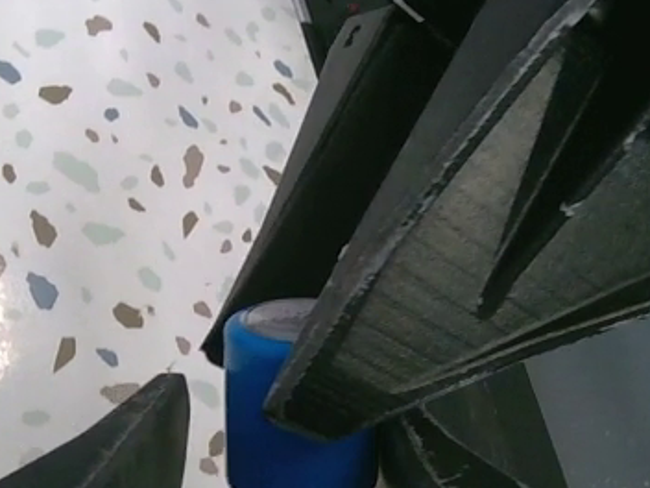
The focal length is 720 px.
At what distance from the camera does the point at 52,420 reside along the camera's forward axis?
302 mm

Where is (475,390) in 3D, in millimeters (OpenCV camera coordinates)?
(99, 97, 473)

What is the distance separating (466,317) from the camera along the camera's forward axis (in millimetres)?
110

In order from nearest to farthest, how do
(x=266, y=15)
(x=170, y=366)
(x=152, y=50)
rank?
1. (x=170, y=366)
2. (x=152, y=50)
3. (x=266, y=15)

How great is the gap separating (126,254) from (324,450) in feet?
0.874

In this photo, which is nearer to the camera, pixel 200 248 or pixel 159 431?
pixel 159 431

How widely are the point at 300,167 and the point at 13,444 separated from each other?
21.4cm

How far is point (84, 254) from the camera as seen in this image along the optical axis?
0.347 metres

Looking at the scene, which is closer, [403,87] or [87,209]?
[403,87]

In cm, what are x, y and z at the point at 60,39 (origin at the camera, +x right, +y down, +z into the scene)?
(-14.6, -11.2, 39.8)

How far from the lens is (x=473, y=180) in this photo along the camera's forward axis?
105 mm

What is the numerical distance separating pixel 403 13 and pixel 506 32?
4.8 cm

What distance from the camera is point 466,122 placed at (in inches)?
3.92

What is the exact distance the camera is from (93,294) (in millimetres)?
341

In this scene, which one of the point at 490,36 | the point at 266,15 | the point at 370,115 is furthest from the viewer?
the point at 266,15

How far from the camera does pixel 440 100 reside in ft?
0.356

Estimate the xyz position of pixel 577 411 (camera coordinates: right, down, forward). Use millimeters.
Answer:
(189, 125, 535)

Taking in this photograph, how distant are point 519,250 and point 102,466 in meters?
0.068

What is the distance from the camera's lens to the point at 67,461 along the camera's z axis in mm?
95

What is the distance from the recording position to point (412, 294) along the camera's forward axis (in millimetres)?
106

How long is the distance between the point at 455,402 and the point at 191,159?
222mm

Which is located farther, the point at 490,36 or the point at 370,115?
the point at 370,115
